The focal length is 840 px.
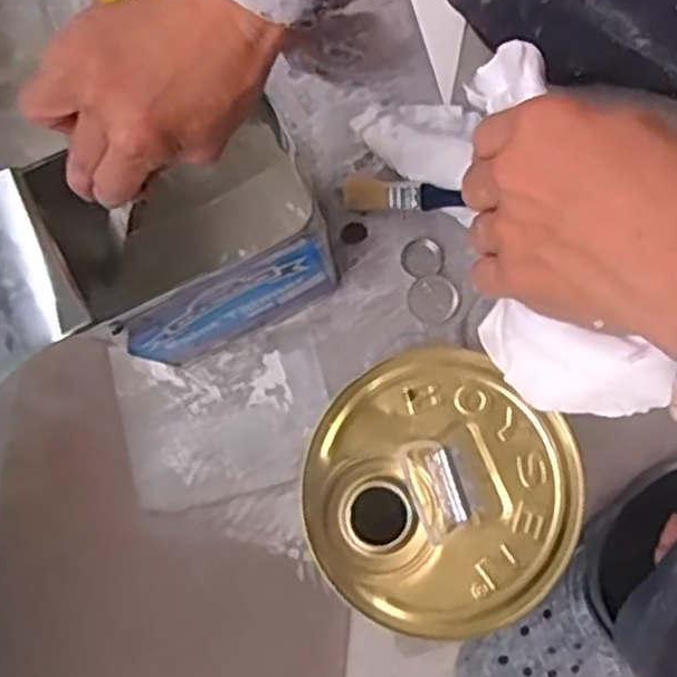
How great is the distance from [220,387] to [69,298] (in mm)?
243

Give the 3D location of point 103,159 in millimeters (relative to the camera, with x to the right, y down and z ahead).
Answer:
(-114, -88, 415)

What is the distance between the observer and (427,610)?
0.489 meters

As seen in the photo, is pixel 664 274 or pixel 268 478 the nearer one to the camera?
pixel 664 274

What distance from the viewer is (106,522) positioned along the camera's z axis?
740 millimetres

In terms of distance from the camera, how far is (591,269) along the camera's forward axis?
0.930 feet

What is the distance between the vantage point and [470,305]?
679 millimetres

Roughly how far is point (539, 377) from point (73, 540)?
507 millimetres

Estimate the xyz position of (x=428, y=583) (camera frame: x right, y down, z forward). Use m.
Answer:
(0.052, 0.139, 0.491)

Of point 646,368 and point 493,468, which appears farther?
point 493,468

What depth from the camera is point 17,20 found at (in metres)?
0.752

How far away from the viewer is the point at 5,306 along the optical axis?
0.478 m

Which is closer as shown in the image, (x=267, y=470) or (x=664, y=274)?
(x=664, y=274)

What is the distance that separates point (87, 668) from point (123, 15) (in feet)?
1.791

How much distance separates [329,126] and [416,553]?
387mm

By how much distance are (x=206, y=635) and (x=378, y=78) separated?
49.8cm

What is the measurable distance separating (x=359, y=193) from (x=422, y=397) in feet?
0.849

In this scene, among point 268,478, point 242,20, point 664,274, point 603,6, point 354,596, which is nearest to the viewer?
point 664,274

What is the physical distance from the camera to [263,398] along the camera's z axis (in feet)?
2.314

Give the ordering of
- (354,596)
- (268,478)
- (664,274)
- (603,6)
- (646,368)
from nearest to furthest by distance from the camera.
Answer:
(664,274)
(646,368)
(354,596)
(603,6)
(268,478)

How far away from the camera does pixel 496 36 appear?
0.639 metres

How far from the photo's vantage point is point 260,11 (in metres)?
0.381

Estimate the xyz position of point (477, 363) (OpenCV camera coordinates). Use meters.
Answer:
(0.083, 0.015, 0.500)
